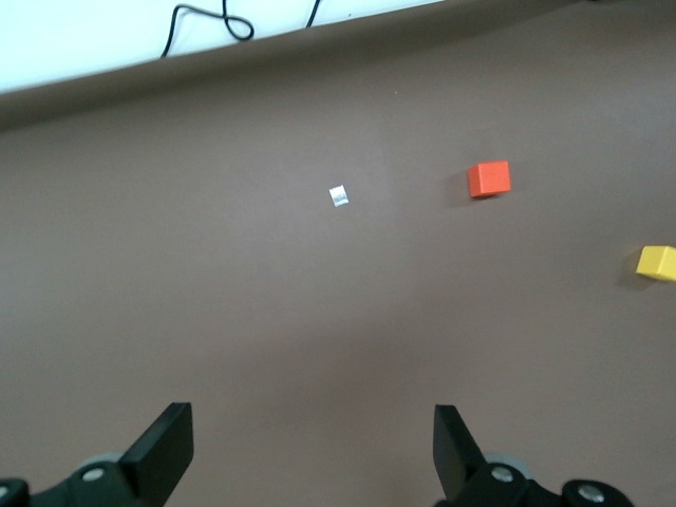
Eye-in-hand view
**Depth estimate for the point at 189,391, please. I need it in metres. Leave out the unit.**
0.686

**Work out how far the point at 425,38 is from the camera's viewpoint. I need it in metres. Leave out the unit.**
0.685

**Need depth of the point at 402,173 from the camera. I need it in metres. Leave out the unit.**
0.692

